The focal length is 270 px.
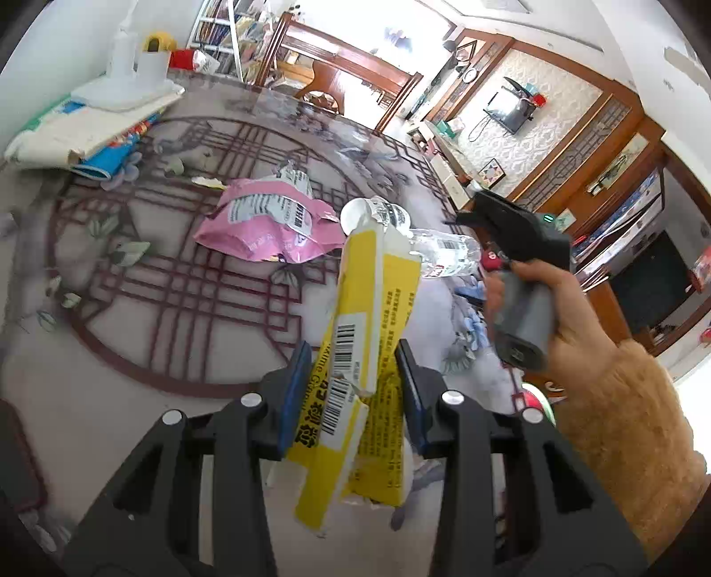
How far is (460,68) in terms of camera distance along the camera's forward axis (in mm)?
3232

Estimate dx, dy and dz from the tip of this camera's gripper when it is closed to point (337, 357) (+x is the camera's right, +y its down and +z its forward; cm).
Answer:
(-0.6, -0.5, -3.1)

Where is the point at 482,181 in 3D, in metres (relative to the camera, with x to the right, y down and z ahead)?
(1.390, -1.050, 2.602)

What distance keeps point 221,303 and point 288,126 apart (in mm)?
387

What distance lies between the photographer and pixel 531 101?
2.066m

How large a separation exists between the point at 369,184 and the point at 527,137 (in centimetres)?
289.3

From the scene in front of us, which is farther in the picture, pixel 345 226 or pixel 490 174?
pixel 490 174

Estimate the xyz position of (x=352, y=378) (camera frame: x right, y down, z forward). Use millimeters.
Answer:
(-1, 35, 92)

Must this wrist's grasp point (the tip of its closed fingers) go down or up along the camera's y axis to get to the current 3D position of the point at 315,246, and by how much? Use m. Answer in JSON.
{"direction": "up", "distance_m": 0.062}

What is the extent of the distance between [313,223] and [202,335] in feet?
0.428

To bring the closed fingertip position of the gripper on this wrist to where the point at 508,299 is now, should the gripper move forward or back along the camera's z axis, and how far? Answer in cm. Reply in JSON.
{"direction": "forward", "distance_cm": 4.6}

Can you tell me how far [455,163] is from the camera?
2.736 m

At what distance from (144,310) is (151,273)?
36 mm

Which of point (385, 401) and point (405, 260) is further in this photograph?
point (405, 260)

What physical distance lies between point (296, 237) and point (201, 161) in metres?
0.198

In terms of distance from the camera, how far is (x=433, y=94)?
3784mm

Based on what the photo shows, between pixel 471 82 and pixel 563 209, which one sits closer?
pixel 563 209

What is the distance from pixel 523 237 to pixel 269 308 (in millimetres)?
239

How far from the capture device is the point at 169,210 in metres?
0.226

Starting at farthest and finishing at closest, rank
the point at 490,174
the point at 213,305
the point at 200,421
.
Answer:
1. the point at 490,174
2. the point at 213,305
3. the point at 200,421

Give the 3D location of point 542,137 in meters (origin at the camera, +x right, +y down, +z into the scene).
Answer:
(1.939, -1.455, 2.040)

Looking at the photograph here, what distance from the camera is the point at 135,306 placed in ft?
0.539

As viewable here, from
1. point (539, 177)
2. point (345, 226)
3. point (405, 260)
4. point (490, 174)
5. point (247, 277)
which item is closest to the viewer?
point (405, 260)

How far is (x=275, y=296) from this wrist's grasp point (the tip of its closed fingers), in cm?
13.1

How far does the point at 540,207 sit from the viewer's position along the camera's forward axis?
1986 millimetres

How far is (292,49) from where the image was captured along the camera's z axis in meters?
0.487

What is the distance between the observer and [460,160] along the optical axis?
2757 mm
